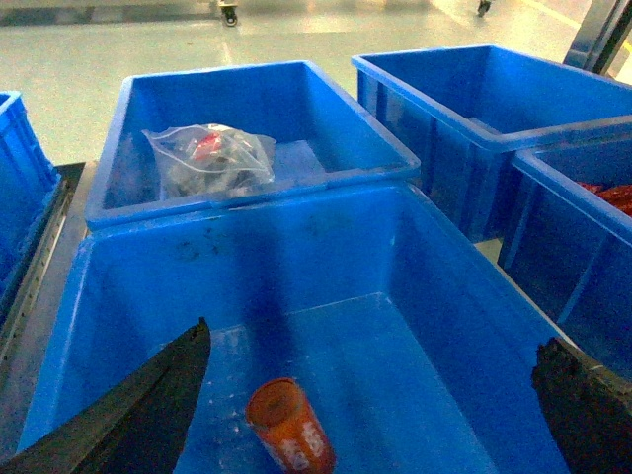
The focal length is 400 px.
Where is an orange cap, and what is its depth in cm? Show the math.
Position in the image: (288, 428)
Opposite edges: (264, 446), (317, 418)
Size in pixels = sqrt((317 - 264)^2 + (446 - 418)^2) = 60 px
Physical size: about 4.3 cm
Depth = focal length * physical size / size in pixels = 400 * 4.3 / 60 = 28.7 cm
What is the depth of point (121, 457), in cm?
6.8
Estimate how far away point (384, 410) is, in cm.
38.6
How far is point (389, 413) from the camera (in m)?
0.384
